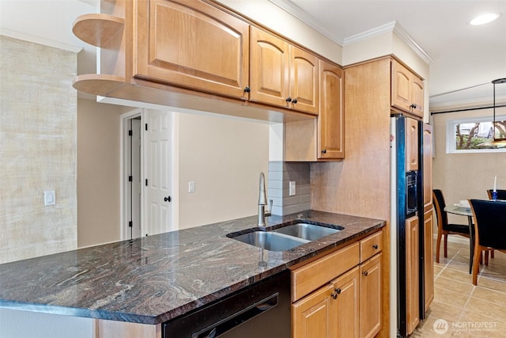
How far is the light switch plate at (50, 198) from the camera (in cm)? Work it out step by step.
Endpoints: (49, 190), (49, 205)
True span ≈ 14.1 cm
Span in the image = 205 − 190 = 15 px
Focal length ≈ 280 px
Distance = focal length × true span / span in the image = 280 × 14.1 / 15 = 263.2 cm
